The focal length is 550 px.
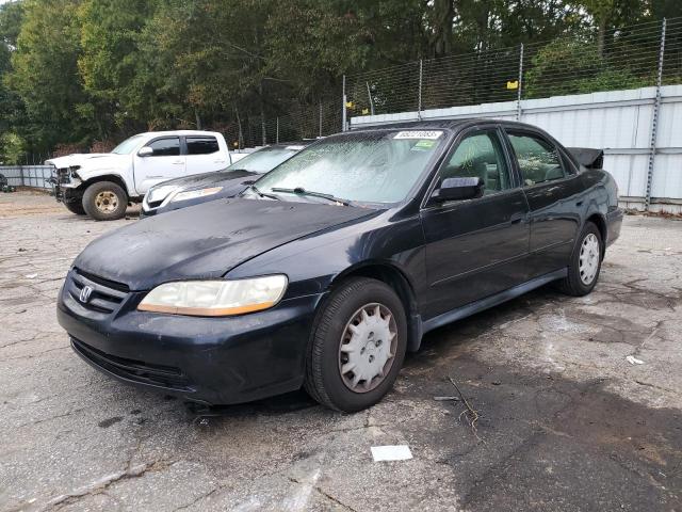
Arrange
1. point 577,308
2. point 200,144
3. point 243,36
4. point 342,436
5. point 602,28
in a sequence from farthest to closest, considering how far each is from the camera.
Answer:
point 243,36, point 602,28, point 200,144, point 577,308, point 342,436

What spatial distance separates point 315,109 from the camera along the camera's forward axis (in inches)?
721

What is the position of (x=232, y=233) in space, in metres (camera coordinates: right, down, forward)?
(-0.59, -0.12, 3.00)

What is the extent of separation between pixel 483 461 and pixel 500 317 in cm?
217

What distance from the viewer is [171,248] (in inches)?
114

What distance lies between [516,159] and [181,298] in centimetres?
276

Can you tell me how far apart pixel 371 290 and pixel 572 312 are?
2.48 m

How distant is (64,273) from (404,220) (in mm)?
5003

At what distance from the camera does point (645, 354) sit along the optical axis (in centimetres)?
370

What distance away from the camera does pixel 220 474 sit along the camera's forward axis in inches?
96.1

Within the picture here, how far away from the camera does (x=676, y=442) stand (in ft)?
8.65

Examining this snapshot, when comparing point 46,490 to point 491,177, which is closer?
point 46,490

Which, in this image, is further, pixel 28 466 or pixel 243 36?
pixel 243 36

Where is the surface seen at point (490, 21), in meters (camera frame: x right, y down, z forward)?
(6.56, -10.25, 24.16)

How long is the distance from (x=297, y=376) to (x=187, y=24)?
21.6 m

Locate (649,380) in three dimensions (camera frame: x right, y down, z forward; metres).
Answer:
(1.85, 0.75, 3.31)

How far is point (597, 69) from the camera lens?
40.4 ft

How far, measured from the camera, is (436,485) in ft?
7.66

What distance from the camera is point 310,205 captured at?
3.40 meters

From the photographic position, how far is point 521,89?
1235 cm

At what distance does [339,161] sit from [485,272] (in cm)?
126

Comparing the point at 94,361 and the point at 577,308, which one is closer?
the point at 94,361

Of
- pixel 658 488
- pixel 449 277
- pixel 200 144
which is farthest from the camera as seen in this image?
pixel 200 144
